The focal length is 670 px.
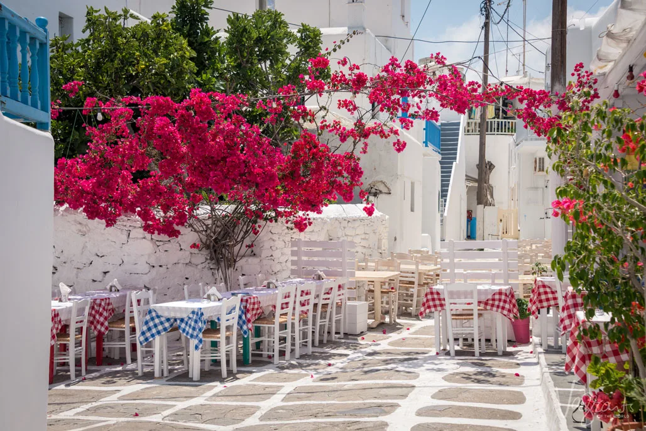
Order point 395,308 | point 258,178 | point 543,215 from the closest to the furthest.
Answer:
point 258,178
point 395,308
point 543,215

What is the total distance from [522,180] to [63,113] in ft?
69.9

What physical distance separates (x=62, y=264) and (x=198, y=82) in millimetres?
4853

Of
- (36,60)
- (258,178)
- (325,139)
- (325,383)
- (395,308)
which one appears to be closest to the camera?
(36,60)

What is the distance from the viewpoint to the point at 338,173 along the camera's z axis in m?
10.8

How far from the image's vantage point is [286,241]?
12789mm

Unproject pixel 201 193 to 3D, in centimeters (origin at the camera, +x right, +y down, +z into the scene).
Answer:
(-218, -39, 1200)

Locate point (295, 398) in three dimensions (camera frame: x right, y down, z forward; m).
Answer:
(-0.30, 1.98, 7.25)

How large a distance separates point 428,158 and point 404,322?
14.3m

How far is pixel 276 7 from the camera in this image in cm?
2248

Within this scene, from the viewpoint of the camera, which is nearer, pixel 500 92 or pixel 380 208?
pixel 500 92

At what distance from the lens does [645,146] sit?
409 centimetres

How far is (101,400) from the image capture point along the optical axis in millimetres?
7312

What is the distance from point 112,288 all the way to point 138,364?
184 cm

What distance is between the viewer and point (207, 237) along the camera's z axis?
1144cm

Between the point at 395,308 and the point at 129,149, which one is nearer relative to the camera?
the point at 129,149

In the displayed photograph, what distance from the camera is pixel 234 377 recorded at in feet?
27.5

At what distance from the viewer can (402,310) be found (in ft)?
47.7

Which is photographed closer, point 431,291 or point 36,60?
point 36,60

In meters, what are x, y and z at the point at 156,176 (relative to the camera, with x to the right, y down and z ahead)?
(-2.53, -0.58, 10.13)

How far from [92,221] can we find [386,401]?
5.88m

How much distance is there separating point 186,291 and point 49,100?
443 centimetres

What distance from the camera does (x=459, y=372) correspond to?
834 cm
